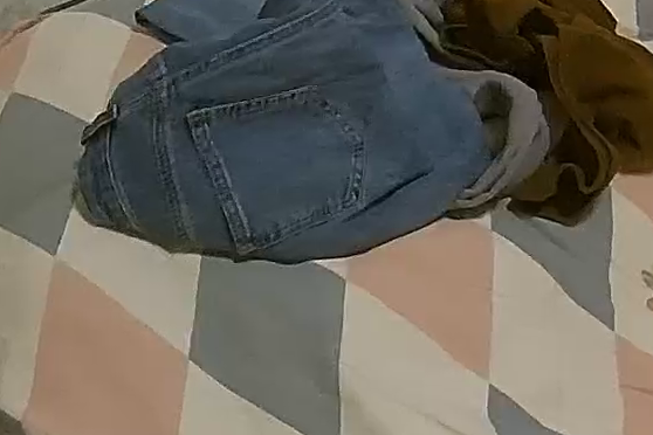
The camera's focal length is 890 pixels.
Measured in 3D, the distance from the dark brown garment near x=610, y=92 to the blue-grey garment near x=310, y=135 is 0.279m.
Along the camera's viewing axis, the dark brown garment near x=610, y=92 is 0.736m out.
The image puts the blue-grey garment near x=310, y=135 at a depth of 0.699m.
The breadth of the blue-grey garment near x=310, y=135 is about 0.196m.
